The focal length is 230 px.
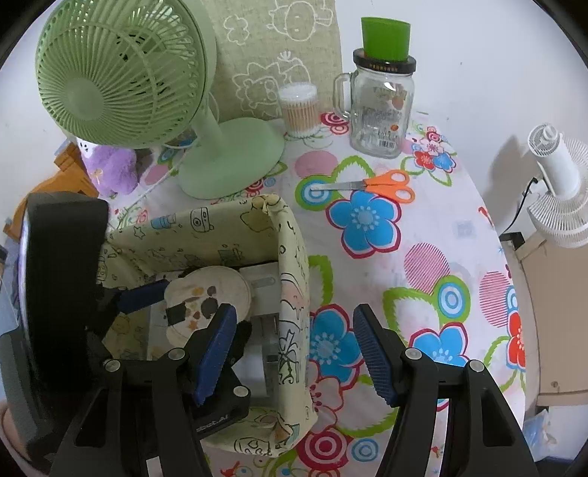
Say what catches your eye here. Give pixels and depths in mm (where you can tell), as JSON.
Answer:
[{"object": "green fan", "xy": [123, 83]}, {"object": "flowered tabletop", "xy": [427, 233], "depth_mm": 224}, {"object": "cotton-swab tub", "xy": [297, 109], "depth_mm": 287}, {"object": "glass jar", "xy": [380, 109]}, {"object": "orange scissors", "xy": [374, 186], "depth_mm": 265}]

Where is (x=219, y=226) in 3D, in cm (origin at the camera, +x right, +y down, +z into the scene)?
(-5.4, -0.9, 16.2)

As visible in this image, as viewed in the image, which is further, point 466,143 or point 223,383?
point 466,143

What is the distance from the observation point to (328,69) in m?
0.29

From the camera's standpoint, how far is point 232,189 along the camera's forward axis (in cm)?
29.4

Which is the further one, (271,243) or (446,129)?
(446,129)

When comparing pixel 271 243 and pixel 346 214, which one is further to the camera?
pixel 346 214

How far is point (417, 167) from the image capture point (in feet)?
0.89

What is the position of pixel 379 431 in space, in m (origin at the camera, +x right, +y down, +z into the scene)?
(0.076, 0.169, 0.139)

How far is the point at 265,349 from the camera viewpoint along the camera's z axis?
0.550ft

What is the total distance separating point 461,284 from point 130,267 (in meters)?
0.35

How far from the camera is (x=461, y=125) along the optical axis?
14.21 inches

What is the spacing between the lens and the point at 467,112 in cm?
32.7

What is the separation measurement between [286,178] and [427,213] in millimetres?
180

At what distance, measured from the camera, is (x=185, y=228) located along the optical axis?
0.534 feet

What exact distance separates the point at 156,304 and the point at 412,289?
260mm

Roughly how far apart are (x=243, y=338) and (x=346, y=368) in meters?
0.10

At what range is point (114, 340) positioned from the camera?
0.523 feet
